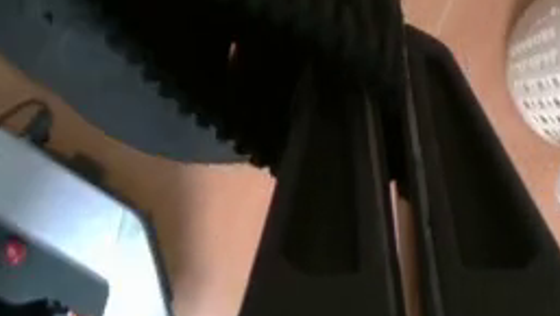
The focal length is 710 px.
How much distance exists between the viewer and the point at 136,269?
3.209 ft

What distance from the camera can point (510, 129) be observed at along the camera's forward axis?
126.7 centimetres

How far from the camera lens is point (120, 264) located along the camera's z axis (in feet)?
3.201

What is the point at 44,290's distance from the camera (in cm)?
96.5

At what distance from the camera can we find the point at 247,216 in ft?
4.064

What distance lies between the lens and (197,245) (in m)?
1.227
